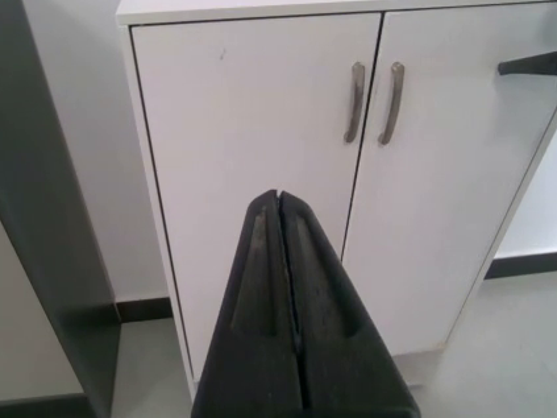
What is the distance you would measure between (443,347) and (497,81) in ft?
1.657

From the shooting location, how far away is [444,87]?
48.4cm

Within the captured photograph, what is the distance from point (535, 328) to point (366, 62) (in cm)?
86.7

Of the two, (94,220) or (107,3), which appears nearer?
(107,3)

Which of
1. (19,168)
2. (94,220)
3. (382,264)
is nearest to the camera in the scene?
(19,168)

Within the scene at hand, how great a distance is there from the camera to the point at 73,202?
2.372 ft

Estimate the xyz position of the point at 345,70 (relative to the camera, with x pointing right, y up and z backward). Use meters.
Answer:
(0.068, 0.142, -0.450)

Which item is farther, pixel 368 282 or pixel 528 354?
pixel 528 354

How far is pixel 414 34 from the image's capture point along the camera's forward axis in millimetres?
442

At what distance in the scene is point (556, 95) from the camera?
0.518 meters

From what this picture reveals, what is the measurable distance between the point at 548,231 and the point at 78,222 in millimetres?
1073

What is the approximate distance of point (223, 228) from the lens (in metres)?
0.544

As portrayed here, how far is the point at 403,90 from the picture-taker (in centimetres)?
47.7

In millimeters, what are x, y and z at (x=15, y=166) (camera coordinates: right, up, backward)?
(-329, 53, -508)

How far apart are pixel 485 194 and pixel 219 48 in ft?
1.321

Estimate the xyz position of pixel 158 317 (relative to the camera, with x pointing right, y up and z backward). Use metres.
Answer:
(-0.289, -0.260, -0.997)

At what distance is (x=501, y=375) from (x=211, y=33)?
0.909 metres

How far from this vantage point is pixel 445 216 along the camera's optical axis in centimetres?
60.5

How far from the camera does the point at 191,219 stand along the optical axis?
52.6 cm

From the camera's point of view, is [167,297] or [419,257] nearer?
[419,257]

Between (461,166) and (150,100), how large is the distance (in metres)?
0.385

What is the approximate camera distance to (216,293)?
614 millimetres

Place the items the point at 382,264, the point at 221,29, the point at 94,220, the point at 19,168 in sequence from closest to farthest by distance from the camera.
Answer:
the point at 221,29 → the point at 19,168 → the point at 382,264 → the point at 94,220
